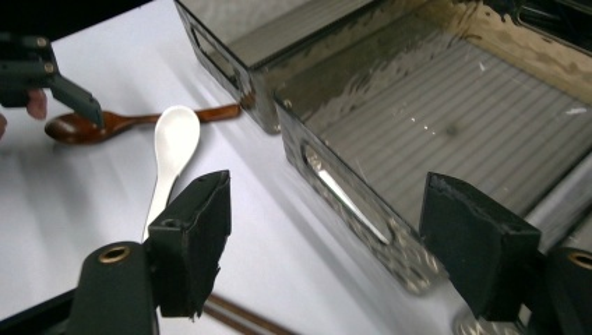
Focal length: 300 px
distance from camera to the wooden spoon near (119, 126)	286 millimeters
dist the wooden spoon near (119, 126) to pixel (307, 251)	213 millimeters
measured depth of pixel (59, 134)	281 millimeters
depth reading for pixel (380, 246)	189 millimeters
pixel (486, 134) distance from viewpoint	258 millimeters
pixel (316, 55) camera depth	232 millimeters
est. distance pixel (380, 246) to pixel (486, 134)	152 millimeters
